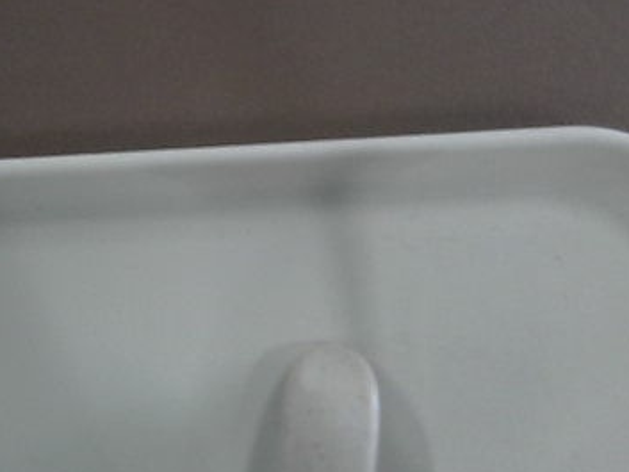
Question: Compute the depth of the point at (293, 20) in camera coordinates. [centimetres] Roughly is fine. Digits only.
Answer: 17

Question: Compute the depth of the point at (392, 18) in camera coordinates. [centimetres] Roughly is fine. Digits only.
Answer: 17

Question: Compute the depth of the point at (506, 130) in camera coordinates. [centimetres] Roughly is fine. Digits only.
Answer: 17

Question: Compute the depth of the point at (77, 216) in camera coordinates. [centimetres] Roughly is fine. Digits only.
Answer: 16

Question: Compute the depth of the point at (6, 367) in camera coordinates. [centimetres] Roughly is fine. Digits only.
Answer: 16

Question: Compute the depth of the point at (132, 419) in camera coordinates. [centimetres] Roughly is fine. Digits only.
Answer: 16

